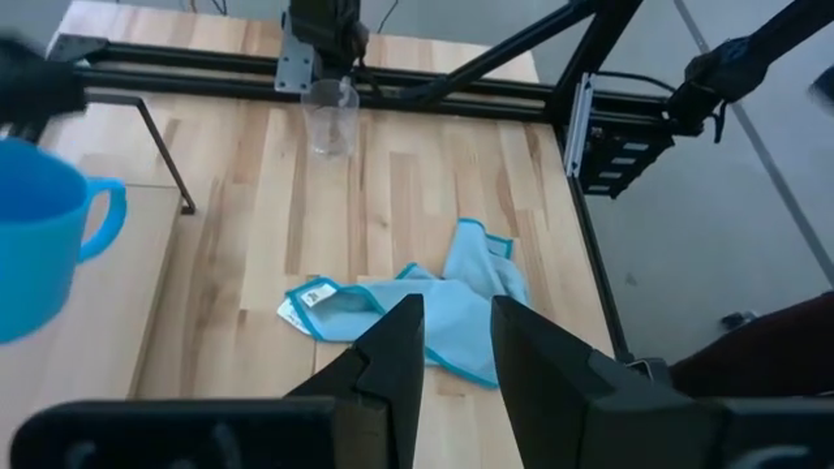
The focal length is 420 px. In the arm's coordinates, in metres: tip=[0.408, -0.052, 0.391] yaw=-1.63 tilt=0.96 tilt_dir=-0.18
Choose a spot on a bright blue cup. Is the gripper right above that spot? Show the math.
Bright blue cup: pixel (47, 193)
Where the gripper would land: below the image
Offset right in the image ≈ -0.193 m
Offset up in the image ≈ 0.097 m
Image right, in the arm's axes = (cos(yaw), sin(yaw)) = (cos(-1.63), sin(-1.63)) = (-0.059, -0.998)
Image up, in the arm's axes = (-sin(yaw), cos(yaw)) = (0.998, -0.059)
Move = offset right * image right + offset up * image up = -0.193 * (-0.059, -0.998) + 0.097 * (0.998, -0.059) = (0.108, 0.187) m
Goal = tip + move = (0.408, -0.052) + (0.108, 0.187) = (0.516, 0.135) m
Distance to move = sqrt(0.108^2 + 0.187^2) = 0.216 m
Lined up (within 0.02 m)? 0.216 >= 0.02, so no
